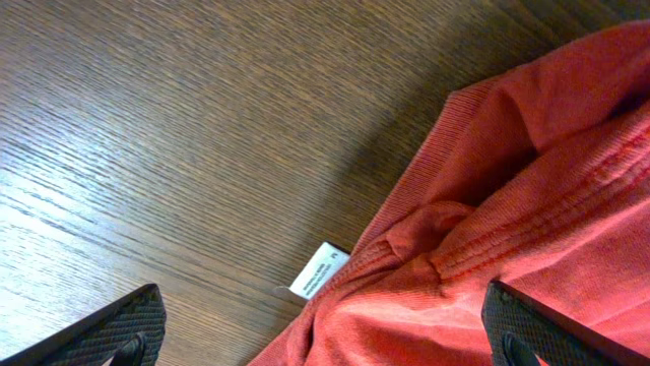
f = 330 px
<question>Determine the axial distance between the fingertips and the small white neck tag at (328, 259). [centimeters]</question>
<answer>5.1 cm</answer>
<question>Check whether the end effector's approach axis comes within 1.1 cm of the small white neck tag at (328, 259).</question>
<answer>No</answer>
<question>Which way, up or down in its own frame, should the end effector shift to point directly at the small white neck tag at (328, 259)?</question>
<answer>Down</answer>
